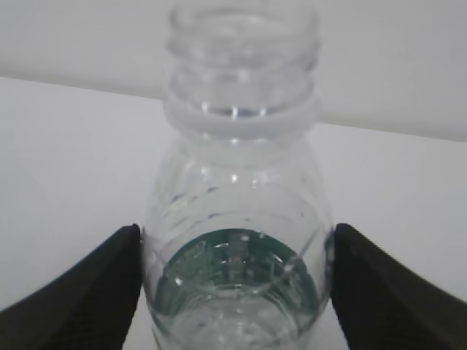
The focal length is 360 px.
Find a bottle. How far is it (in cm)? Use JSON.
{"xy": [220, 219], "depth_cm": 28.1}
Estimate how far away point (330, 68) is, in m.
0.385
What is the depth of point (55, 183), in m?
0.306
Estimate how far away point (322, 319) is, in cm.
21.4
